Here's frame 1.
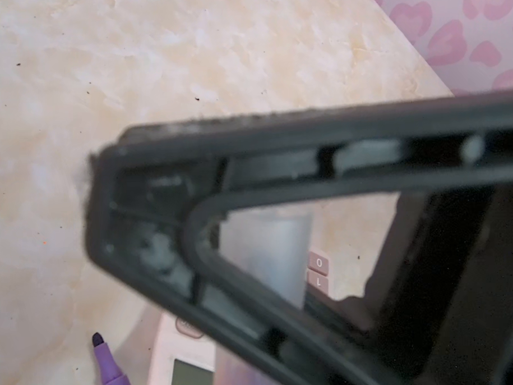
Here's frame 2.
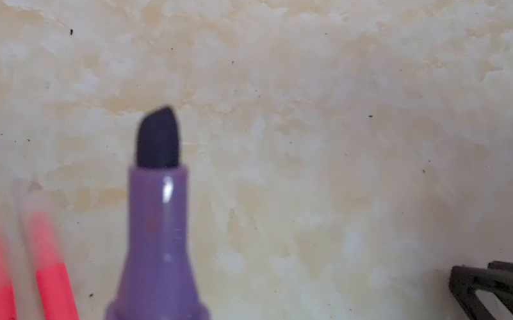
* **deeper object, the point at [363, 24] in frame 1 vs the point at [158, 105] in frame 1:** The point at [363, 24] in frame 1.
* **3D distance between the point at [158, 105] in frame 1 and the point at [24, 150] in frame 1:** 10.4 centimeters.
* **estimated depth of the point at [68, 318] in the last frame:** 18.9 centimeters.
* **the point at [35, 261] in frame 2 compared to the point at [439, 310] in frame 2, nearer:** The point at [35, 261] in frame 2.
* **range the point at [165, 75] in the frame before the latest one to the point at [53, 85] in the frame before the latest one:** 8.9 centimeters.
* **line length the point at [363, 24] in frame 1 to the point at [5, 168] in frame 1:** 46.3 centimeters.
